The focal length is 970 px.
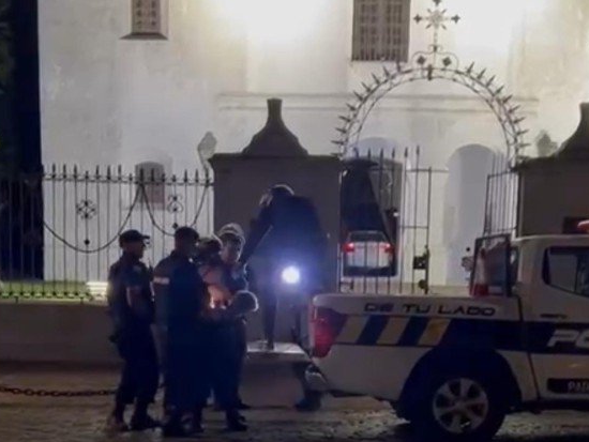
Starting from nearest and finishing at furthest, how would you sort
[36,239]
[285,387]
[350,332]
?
[350,332], [285,387], [36,239]

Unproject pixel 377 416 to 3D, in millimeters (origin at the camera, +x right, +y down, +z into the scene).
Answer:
(857, 2024, 10001)

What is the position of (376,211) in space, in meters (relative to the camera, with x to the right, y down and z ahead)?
(1.71, -0.20, 20.24)

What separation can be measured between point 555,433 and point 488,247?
1.91m

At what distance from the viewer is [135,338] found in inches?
349

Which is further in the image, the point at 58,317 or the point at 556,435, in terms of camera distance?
the point at 58,317

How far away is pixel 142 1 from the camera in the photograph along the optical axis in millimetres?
24073

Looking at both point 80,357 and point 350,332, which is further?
point 80,357

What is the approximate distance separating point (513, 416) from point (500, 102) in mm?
11364

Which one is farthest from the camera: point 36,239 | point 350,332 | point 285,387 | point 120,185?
point 120,185

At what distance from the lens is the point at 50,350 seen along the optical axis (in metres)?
12.9

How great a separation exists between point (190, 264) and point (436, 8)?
16268 millimetres

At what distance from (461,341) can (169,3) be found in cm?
1743

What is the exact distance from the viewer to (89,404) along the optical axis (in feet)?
34.3

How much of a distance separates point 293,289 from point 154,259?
10.6 metres

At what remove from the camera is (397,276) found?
21.9 metres

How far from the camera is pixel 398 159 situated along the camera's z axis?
79.1 feet

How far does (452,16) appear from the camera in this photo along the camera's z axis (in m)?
23.4

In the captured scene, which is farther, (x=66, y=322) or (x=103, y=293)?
(x=103, y=293)

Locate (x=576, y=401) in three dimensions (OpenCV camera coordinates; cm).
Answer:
(245, 157, 840)

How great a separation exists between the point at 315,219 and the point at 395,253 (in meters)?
8.80

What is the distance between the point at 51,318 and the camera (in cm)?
1285

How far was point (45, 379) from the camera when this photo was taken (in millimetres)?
11854
